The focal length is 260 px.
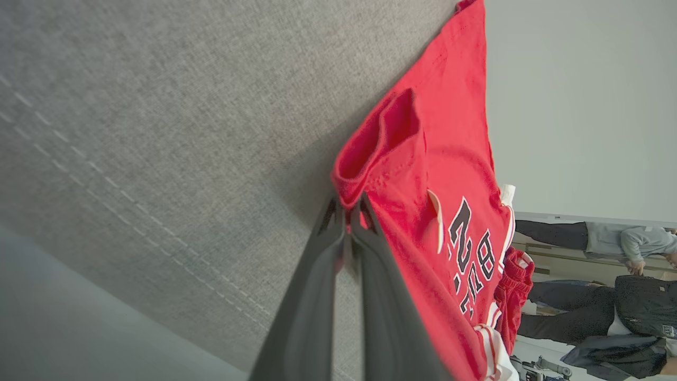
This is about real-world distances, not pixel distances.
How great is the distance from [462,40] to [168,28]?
200 millimetres

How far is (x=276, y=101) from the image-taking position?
101 mm

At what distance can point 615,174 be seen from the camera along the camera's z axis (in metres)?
0.633

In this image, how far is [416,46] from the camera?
0.156 metres

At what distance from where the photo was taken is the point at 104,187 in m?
0.082

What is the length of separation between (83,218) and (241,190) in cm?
5.2

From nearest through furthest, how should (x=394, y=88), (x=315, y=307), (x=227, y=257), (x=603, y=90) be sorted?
1. (x=315, y=307)
2. (x=227, y=257)
3. (x=394, y=88)
4. (x=603, y=90)

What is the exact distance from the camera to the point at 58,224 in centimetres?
7.9

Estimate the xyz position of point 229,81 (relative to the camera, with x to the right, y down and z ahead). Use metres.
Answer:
(-0.038, -0.036, 0.089)

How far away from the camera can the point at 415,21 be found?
15.3 centimetres

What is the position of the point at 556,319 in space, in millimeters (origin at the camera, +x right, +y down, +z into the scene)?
(1195, 747, 1346)

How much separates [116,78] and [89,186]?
0.119ft

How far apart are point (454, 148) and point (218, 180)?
179 mm

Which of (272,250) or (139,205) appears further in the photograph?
(272,250)

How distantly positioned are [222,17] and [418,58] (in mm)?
119

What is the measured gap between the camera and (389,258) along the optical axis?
7.2cm

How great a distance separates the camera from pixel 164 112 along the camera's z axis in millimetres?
82

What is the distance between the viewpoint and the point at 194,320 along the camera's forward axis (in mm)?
115

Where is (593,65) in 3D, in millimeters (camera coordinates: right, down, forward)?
(561, -259, 531)

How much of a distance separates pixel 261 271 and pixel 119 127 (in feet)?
0.259

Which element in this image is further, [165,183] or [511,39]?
[511,39]

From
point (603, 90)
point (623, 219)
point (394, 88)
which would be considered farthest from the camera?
point (623, 219)

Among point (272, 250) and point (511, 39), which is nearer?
point (272, 250)
